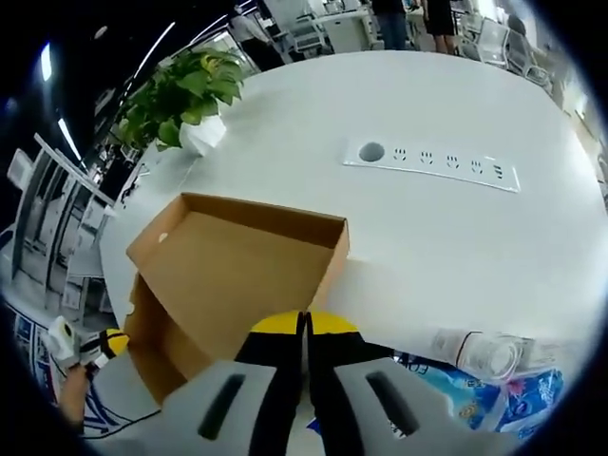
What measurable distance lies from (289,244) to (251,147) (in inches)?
11.83

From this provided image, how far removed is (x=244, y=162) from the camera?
1.304 feet

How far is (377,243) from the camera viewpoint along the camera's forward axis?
0.730 feet

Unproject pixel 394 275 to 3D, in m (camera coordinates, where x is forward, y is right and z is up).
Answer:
(0.199, 0.099, -0.056)

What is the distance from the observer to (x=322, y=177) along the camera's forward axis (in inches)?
11.74

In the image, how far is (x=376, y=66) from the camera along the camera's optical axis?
42.4cm

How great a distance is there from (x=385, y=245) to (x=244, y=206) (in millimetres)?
170

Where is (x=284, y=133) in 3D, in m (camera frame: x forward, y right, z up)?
(0.393, -0.042, 0.194)

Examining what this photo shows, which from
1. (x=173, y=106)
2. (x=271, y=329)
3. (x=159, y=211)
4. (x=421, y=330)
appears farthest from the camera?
(x=159, y=211)

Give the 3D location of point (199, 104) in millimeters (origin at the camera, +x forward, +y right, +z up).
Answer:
(351, -239, 276)

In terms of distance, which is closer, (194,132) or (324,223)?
(324,223)

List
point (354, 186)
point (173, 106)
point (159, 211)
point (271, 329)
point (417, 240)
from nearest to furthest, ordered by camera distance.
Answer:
point (271, 329) → point (417, 240) → point (354, 186) → point (173, 106) → point (159, 211)

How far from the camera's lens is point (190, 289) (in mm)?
194

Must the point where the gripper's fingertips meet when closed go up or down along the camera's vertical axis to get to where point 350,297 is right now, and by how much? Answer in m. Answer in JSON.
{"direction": "down", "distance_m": 0.026}

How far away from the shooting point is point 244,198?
345 mm

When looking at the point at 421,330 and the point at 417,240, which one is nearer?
the point at 421,330

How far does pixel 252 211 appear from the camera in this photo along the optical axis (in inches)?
8.85

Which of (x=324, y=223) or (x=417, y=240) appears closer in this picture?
(x=324, y=223)

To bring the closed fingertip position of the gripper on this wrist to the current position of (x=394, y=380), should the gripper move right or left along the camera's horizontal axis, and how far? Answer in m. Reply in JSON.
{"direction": "right", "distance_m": 0.018}

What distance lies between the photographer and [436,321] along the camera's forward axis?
157 mm

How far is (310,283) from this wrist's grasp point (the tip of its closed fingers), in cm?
4.5

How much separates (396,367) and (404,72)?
1.970 feet

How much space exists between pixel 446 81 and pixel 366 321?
21.89 inches

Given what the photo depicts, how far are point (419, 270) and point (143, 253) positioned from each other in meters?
0.400

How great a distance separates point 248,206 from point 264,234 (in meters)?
0.037

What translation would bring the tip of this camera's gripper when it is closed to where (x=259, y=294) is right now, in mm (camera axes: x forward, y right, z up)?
(48, -53, -9)

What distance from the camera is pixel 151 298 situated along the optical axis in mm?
260
